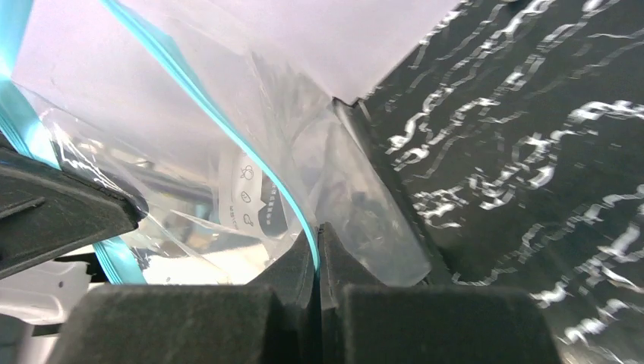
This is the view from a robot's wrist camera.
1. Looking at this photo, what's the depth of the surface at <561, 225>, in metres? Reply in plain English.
The image puts the surface at <561, 225> at a depth of 0.311 metres.
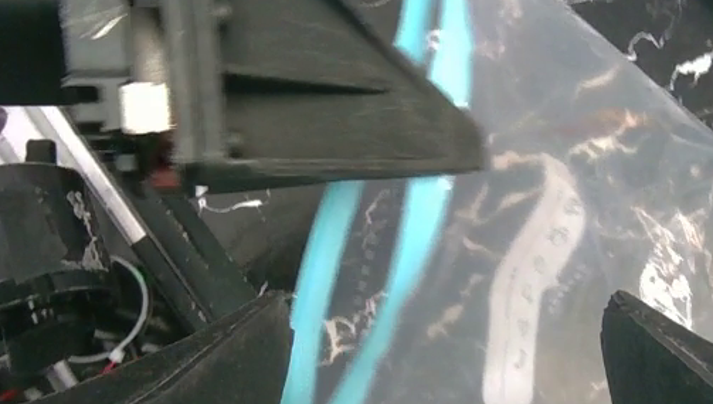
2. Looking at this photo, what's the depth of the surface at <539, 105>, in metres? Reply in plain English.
The image puts the surface at <539, 105> at a depth of 0.421 metres.
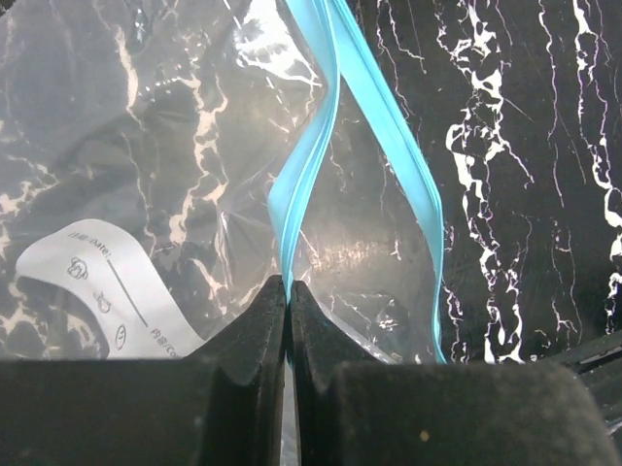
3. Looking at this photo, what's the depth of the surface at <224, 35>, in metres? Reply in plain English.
The image puts the surface at <224, 35> at a depth of 0.269 metres.
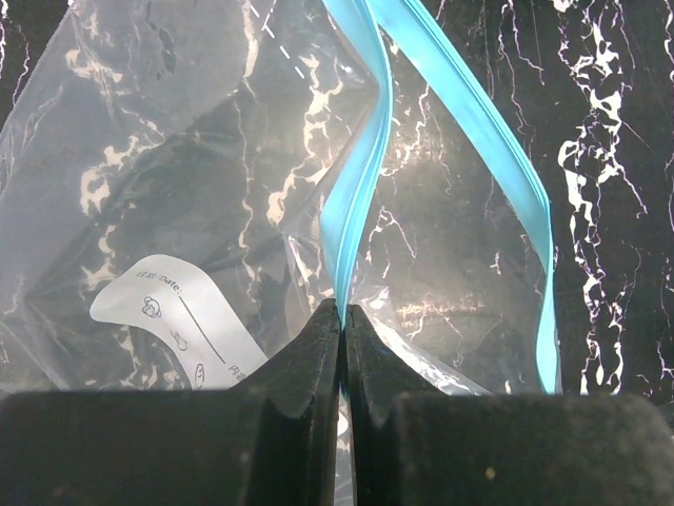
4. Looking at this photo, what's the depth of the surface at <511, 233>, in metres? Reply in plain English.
The image puts the surface at <511, 233> at a depth of 0.324 metres.
